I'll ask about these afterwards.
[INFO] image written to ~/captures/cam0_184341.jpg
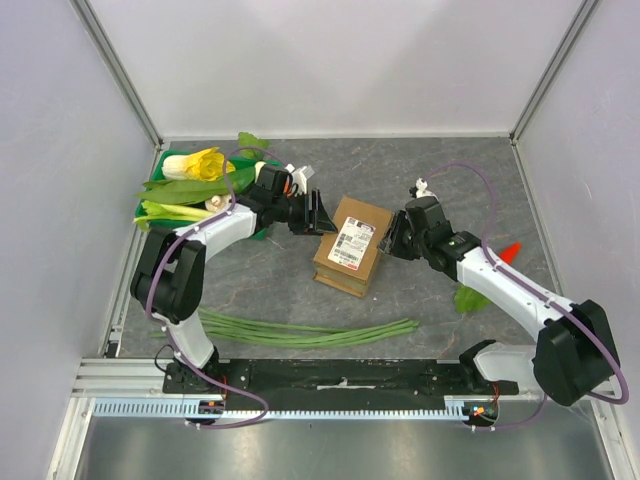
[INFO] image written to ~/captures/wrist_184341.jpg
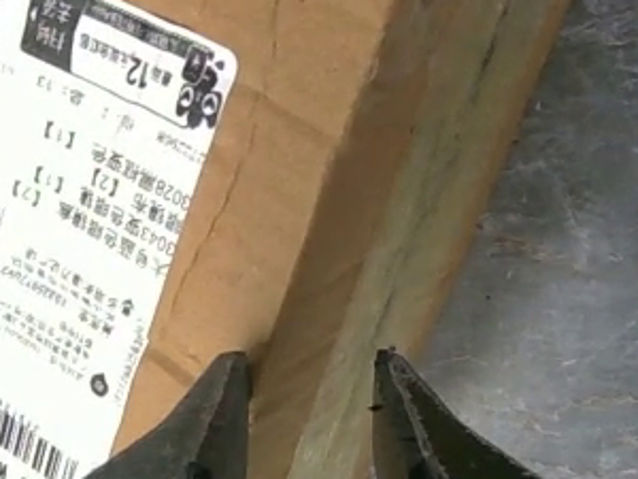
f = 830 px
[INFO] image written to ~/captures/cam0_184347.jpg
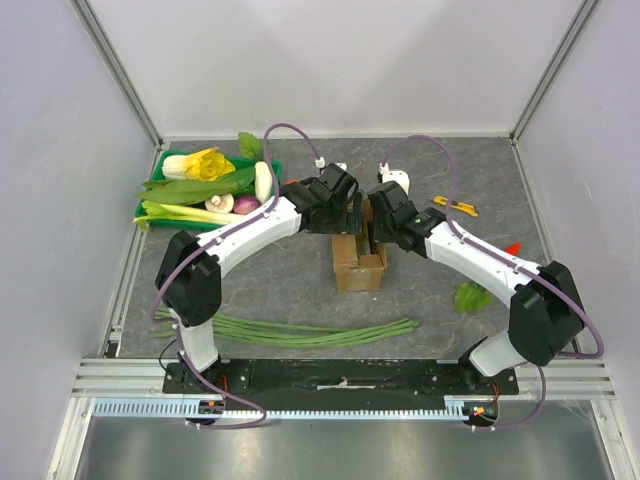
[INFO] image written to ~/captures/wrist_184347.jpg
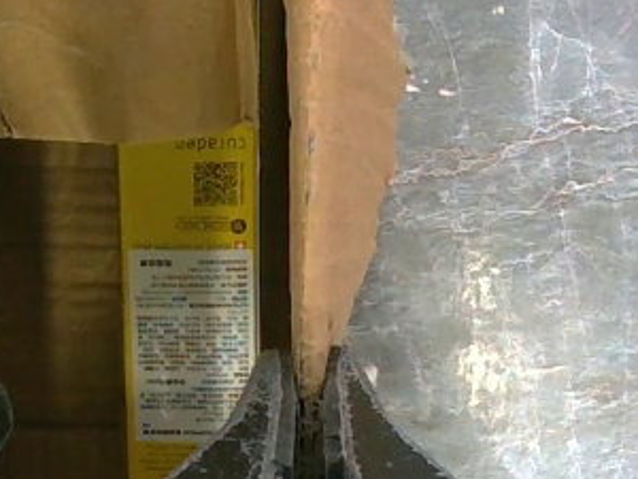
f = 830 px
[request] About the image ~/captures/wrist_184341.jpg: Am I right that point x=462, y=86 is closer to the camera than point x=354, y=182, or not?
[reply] No
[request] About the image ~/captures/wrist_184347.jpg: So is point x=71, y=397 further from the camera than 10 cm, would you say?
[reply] Yes
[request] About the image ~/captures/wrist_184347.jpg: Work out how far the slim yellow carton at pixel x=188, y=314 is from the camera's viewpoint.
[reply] About 22.4 cm
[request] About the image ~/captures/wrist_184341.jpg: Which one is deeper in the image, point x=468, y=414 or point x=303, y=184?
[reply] Point x=468, y=414
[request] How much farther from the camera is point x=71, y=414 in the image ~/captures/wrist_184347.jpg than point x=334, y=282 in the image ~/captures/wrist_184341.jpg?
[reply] 9.1 cm
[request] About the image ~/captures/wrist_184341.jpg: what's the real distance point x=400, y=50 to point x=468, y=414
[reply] About 14.7 cm
